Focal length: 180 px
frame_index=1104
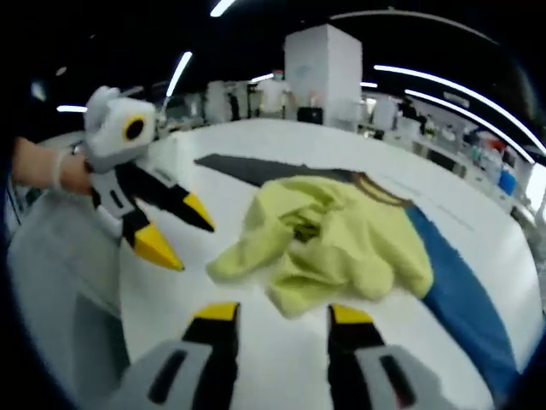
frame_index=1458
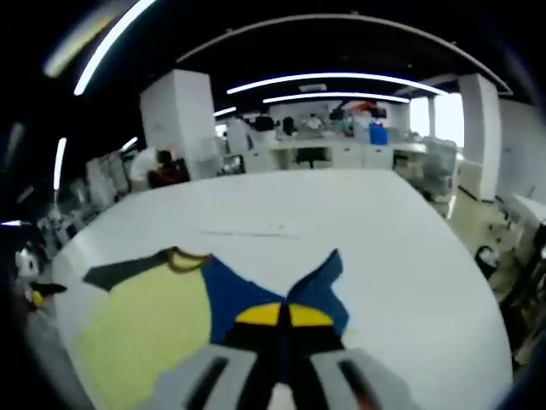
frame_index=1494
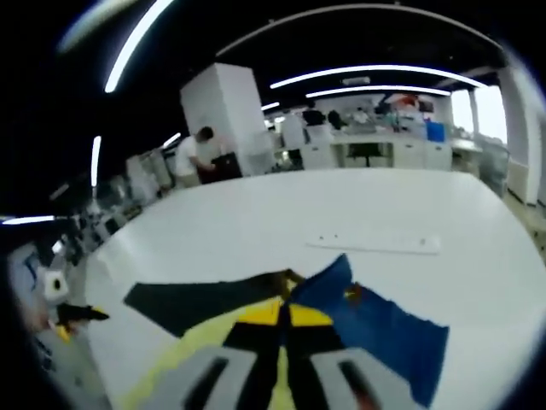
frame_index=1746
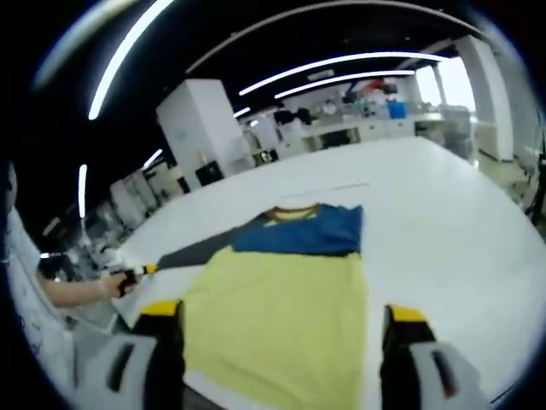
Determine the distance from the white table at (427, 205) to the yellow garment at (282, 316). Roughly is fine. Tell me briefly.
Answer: About 38 centimeters.
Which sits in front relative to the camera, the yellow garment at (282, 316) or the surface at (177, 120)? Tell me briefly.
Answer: It's the yellow garment at (282, 316).
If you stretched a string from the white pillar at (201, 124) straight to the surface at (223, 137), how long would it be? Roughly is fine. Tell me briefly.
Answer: Around 49 centimeters, point to point.
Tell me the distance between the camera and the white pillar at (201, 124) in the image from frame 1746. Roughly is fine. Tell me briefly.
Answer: Roughly 239 centimeters.
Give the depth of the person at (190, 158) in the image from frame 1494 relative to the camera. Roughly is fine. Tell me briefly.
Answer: 200 centimeters.
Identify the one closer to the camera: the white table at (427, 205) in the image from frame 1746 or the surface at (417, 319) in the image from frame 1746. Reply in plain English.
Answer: The surface at (417, 319) in the image from frame 1746, I think.
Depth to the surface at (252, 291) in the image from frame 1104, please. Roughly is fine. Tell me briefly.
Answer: It's about 16 centimeters away.
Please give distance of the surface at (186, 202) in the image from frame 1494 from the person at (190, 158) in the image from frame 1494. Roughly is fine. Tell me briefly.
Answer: About 131 centimeters, straight-line.
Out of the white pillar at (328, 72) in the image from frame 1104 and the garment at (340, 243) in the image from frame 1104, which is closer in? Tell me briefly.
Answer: The garment, it seems.
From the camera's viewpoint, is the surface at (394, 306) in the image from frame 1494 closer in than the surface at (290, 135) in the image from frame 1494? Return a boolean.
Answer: True
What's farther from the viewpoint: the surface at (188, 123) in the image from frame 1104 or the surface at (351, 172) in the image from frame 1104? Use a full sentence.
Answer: I'd go with the surface at (188, 123) in the image from frame 1104.
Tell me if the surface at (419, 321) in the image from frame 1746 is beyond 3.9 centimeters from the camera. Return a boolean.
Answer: True
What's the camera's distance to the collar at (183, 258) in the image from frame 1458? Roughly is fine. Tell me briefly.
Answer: Close to 38 centimeters.
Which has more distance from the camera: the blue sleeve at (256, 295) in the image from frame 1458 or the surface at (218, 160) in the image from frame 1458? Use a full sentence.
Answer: The farther one is the surface at (218, 160) in the image from frame 1458.
